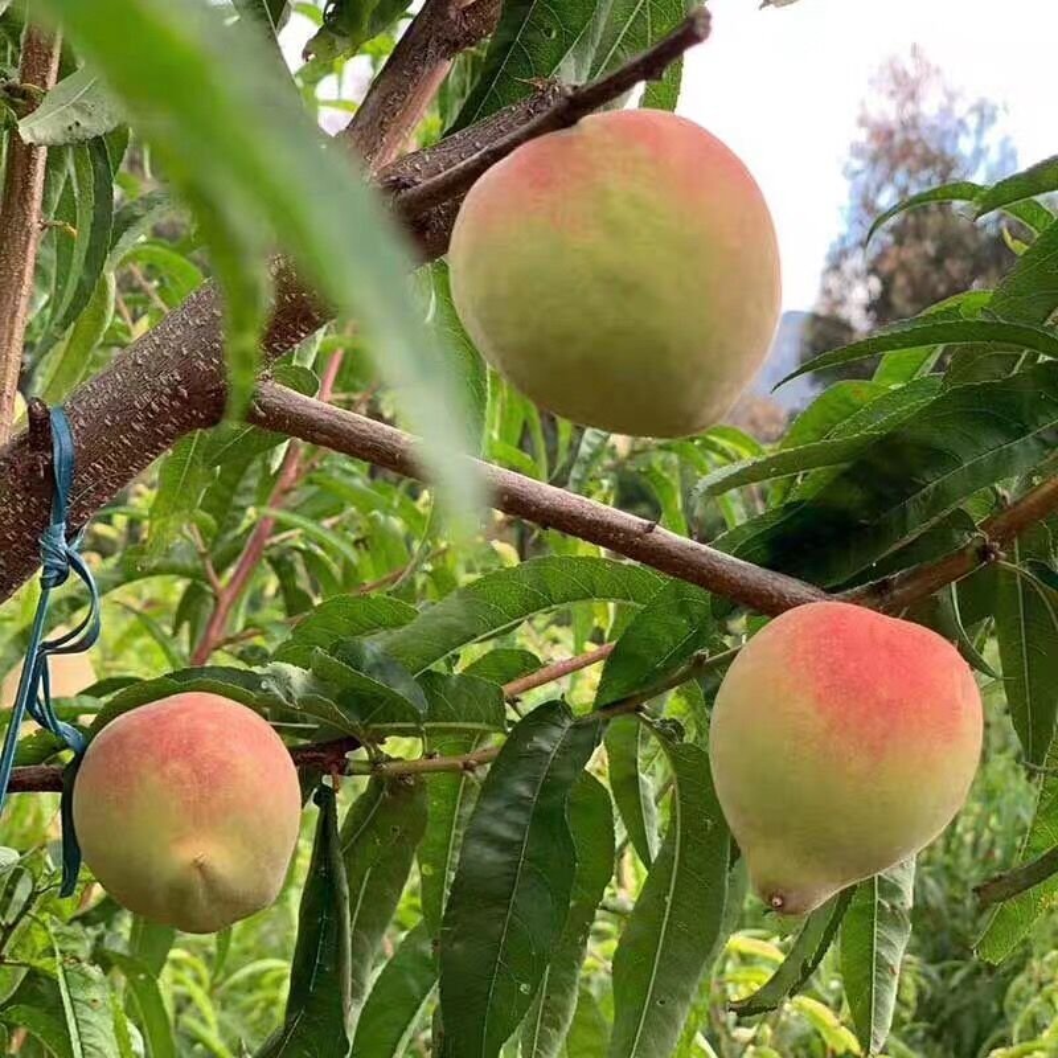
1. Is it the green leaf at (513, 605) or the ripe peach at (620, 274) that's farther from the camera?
green leaf
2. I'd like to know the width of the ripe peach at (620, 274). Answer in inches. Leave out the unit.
2.6
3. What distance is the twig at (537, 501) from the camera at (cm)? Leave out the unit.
55.1
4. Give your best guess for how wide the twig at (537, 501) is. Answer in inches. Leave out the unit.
0.4
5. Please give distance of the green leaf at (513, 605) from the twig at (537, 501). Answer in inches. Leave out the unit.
2.8
